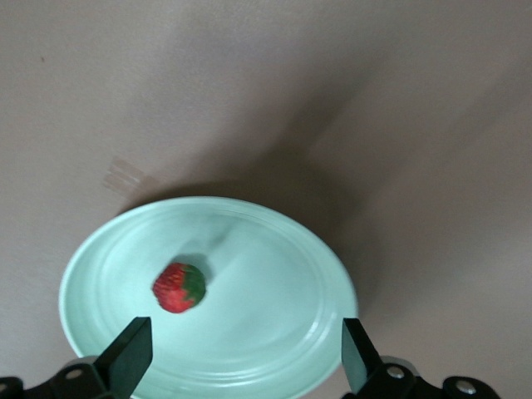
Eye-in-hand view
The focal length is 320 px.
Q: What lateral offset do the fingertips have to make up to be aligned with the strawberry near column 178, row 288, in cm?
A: left: 4.5 cm
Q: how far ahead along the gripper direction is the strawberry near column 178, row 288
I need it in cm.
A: 3.4 cm
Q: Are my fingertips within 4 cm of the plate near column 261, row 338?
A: nope
